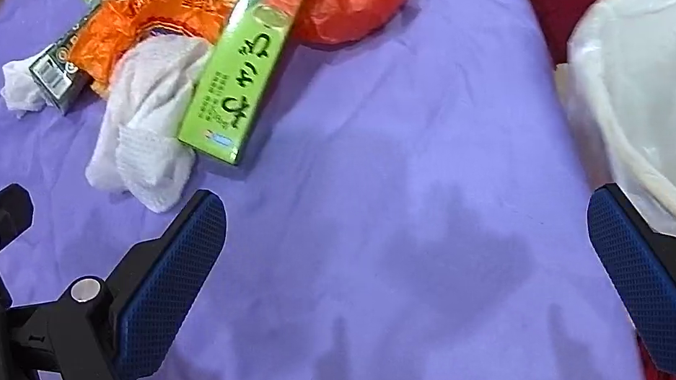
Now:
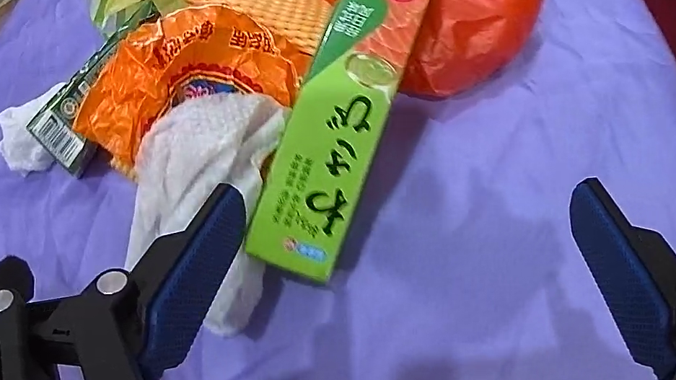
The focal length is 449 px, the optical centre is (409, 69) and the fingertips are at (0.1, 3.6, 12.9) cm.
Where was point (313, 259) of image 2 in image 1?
[223, 145]
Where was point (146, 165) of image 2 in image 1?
[117, 82]
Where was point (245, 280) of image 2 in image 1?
[175, 157]
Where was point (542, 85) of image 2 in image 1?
[414, 41]
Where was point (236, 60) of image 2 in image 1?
[185, 16]
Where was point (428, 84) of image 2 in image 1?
[317, 32]
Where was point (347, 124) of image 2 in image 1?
[252, 52]
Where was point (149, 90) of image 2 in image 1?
[124, 30]
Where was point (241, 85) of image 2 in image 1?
[187, 33]
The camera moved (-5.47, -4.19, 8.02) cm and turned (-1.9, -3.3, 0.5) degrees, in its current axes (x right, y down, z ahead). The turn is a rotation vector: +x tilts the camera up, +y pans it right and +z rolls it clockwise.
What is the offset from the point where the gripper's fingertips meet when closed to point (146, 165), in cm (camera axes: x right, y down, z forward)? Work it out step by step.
Match in image 1: (117, 82)
Lens distortion: too large to triangulate
Depth by eye ≈ 17.4 cm
Right of the camera ≈ -11.9 cm
Down from the camera ≈ 4.3 cm
Offset = (right, down, depth) - fingertips = (-11.9, 4.3, 17.4) - (0.1, 3.6, 12.9) = (-12.0, 0.7, 4.5) cm
Is that point where the fingertips would close? no
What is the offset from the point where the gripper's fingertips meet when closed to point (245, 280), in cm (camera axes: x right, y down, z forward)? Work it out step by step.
Match in image 1: (175, 157)
Lens distortion: too large to triangulate
Depth by eye ≈ 16.2 cm
Right of the camera ≈ -6.8 cm
Down from the camera ≈ 8.7 cm
Offset = (right, down, depth) - fingertips = (-6.8, 8.7, 16.2) - (0.1, 3.6, 12.9) = (-6.9, 5.1, 3.3) cm
Is that point where the fingertips would close? no
